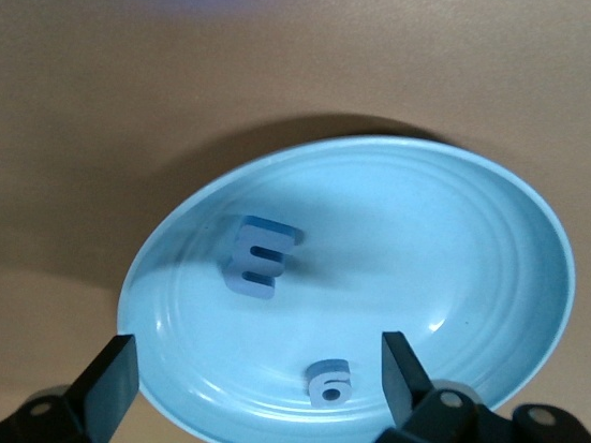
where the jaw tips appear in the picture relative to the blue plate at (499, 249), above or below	below
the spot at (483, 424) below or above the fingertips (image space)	below
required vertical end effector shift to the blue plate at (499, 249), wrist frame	up by 0.03 meters
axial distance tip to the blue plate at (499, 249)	0.03 meters
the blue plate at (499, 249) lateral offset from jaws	right by 0.11 meters
